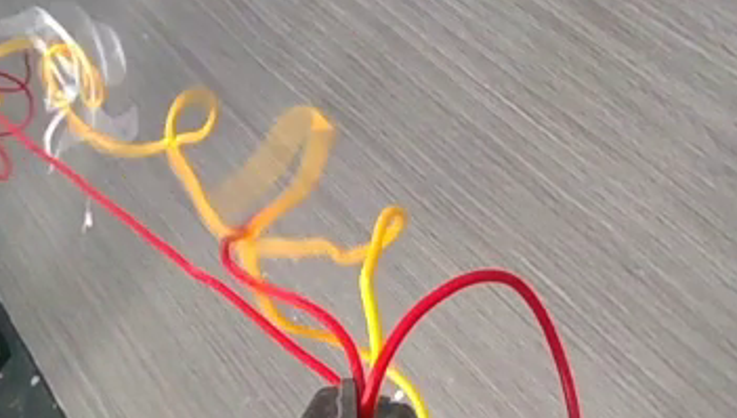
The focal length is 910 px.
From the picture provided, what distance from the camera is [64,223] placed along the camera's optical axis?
629 mm

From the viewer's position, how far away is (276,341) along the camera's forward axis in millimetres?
498

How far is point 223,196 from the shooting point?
1.788 ft

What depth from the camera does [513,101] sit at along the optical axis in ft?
1.461

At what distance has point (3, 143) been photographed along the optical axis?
69.2 cm

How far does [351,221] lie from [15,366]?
0.293m

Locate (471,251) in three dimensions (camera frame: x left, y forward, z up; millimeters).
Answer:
(-50, 440, -21)

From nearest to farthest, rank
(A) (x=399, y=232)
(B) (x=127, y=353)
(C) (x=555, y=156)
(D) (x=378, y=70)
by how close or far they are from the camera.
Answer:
(C) (x=555, y=156) < (A) (x=399, y=232) < (D) (x=378, y=70) < (B) (x=127, y=353)

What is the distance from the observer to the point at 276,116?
0.535 m

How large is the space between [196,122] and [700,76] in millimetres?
305

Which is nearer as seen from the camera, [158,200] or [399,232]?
[399,232]

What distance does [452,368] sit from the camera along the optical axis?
16.97 inches

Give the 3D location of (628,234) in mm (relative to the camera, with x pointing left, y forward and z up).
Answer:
(-114, 396, -11)

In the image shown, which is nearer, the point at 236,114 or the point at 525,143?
the point at 525,143

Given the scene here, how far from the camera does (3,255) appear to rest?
0.663 meters

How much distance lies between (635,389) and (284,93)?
0.872 feet

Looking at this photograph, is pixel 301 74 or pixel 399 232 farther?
pixel 301 74

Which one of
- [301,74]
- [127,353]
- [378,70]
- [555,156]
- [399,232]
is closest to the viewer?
[555,156]

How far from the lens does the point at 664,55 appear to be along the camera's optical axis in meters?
0.406

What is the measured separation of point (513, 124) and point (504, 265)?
0.068 metres

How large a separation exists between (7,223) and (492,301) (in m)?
0.402

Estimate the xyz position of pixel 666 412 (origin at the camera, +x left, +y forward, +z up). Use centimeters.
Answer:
(-12.4, 36.8, -8.5)

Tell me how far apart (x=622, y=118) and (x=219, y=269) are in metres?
0.247
